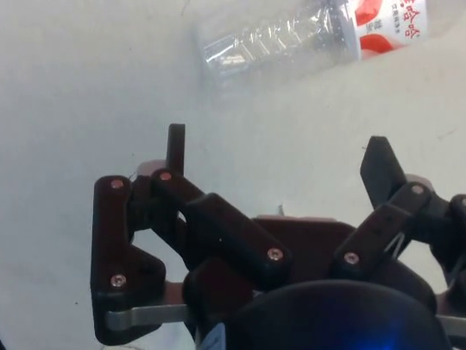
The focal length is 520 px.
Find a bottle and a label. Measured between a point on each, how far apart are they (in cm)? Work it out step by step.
Bottle: at (283, 38), depth: about 43.1 cm
Label: at (387, 25), depth: about 36.0 cm
Gap across the image: about 6.3 cm
Depth gap = 43.1 - 36.0 = 7.1 cm
Total distance = sqrt(gap across the image^2 + depth gap^2) = sqrt(6.3^2 + 7.1^2) = 9.5 cm
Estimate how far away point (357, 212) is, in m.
0.548
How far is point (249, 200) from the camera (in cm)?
53.9
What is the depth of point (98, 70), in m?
0.450
